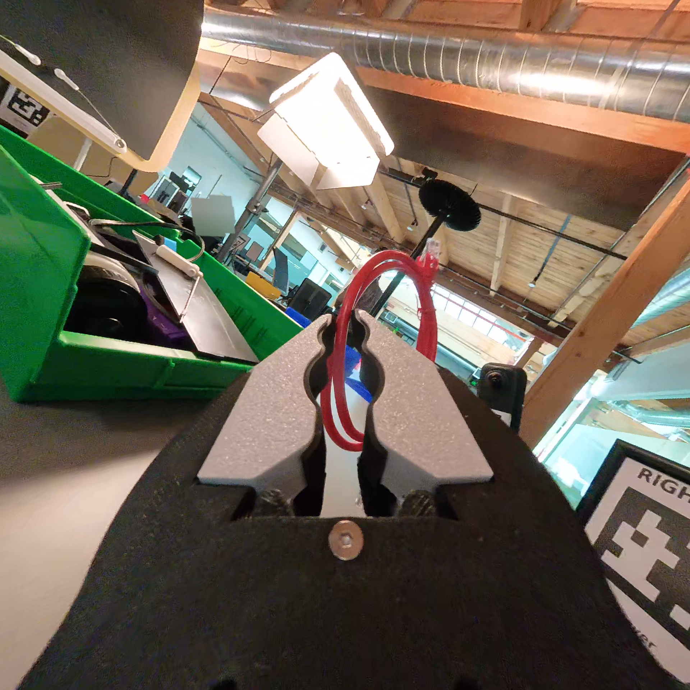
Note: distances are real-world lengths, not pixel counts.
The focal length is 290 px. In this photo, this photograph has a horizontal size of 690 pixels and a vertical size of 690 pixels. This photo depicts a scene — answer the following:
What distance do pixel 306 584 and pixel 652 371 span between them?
565.5cm

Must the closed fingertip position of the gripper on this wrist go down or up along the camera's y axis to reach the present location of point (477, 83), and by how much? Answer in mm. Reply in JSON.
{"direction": "up", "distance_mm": 1560}

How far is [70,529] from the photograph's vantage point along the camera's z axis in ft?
0.40

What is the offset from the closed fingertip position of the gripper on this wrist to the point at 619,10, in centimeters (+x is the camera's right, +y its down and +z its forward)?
(160.6, -194.6, 154.5)

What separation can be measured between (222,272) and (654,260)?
79.95 inches

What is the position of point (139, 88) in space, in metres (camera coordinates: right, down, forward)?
(-0.335, -0.419, 0.473)

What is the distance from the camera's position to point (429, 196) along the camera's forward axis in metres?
1.72

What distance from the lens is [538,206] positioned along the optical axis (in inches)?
135.63

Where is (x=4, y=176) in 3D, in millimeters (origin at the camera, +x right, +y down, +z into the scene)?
(-206, -102, 175)

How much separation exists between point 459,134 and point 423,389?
2.87 metres

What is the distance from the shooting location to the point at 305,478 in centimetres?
7.3

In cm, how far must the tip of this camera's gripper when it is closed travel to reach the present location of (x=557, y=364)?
177.3

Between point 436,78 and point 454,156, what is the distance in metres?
0.51

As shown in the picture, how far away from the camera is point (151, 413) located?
0.21 m

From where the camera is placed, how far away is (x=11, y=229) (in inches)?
6.57

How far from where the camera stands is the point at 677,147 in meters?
1.63

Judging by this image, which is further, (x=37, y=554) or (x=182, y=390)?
(x=182, y=390)

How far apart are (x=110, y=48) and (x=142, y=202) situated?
175.4 cm

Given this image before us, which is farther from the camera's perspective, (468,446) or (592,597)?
(468,446)

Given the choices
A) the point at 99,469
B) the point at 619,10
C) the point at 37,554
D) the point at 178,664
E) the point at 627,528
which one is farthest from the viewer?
the point at 619,10

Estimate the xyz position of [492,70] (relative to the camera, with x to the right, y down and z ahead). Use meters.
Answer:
(0.834, -1.548, 1.636)

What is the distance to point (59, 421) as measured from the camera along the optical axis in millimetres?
162

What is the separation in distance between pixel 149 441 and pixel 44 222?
13.5 cm

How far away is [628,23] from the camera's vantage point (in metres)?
1.66

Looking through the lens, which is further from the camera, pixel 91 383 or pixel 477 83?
pixel 477 83

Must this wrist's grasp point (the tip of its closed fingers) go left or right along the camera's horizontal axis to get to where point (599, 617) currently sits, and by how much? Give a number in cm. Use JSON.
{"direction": "right", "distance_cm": 3.8}

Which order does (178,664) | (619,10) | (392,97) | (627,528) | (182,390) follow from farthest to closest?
1. (392,97)
2. (619,10)
3. (627,528)
4. (182,390)
5. (178,664)
